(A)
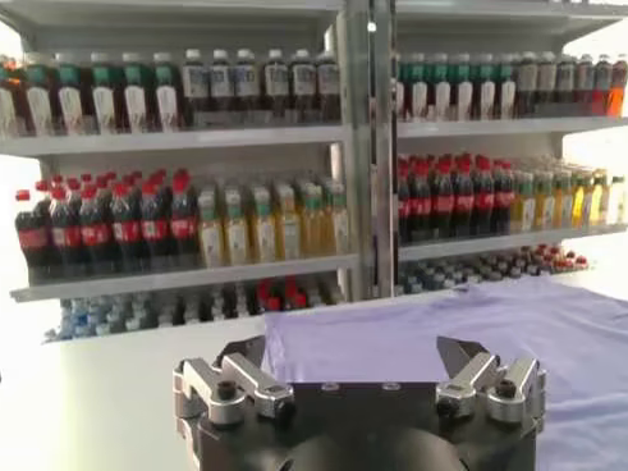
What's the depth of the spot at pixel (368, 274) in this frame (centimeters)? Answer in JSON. {"estimate_cm": 117}
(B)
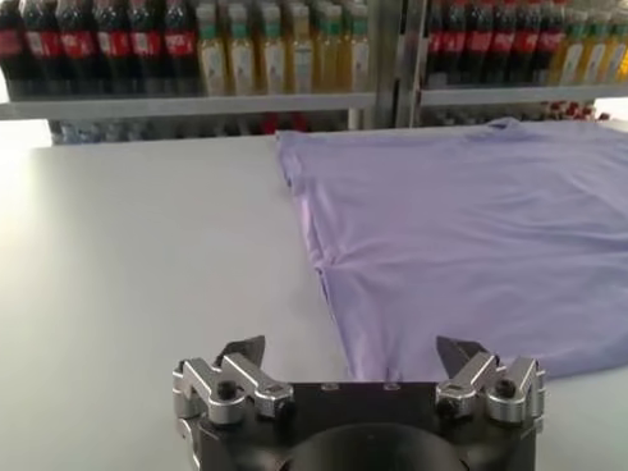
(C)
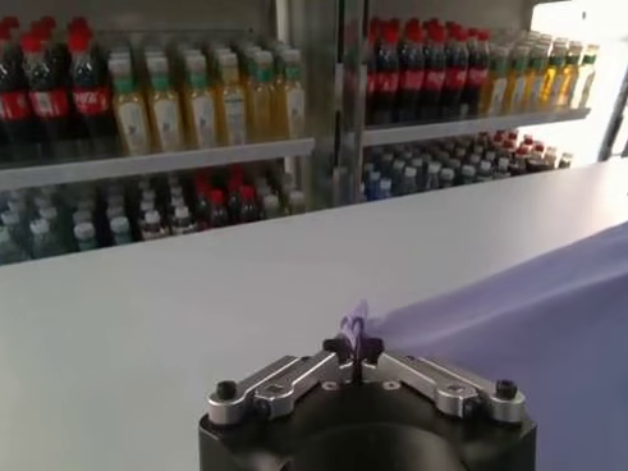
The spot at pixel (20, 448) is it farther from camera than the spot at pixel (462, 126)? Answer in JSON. {"estimate": false}
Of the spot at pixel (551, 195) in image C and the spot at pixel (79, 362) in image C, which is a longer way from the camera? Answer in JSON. {"estimate": "spot at pixel (551, 195) in image C"}
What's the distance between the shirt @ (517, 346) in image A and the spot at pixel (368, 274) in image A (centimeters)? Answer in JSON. {"estimate_cm": 65}
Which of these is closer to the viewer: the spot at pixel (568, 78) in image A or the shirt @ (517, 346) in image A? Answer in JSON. {"estimate": "shirt @ (517, 346) in image A"}
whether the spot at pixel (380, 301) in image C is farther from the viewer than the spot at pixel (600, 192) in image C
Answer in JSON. {"estimate": false}
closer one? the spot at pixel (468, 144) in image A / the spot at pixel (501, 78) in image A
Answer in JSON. {"estimate": "spot at pixel (501, 78) in image A"}
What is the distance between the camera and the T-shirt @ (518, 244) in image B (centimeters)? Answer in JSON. {"estimate_cm": 35}
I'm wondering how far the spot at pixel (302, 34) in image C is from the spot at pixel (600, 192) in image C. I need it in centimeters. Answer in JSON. {"estimate_cm": 73}
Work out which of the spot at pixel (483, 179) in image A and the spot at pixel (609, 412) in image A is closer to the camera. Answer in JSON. {"estimate": "spot at pixel (609, 412) in image A"}
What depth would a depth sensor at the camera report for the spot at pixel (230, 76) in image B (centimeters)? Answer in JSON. {"estimate_cm": 102}
